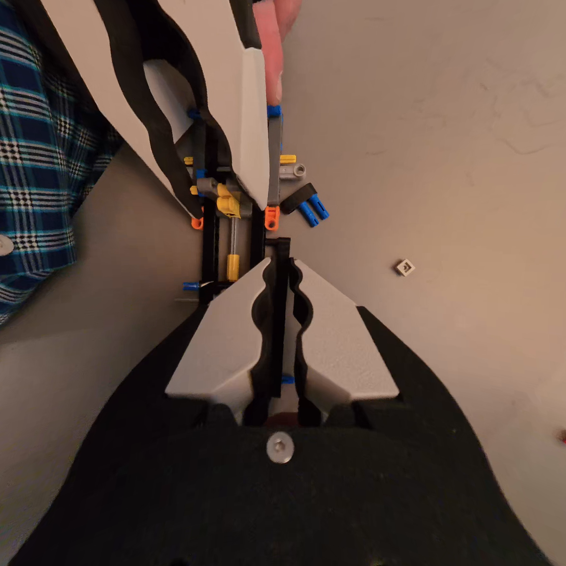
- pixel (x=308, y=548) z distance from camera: 3.8 cm
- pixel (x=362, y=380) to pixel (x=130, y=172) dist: 18.8 cm
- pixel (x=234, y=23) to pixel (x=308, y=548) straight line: 13.7 cm
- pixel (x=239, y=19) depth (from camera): 7.9 cm
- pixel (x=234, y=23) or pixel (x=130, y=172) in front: Pixel (x=234, y=23)
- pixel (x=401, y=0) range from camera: 14.7 cm
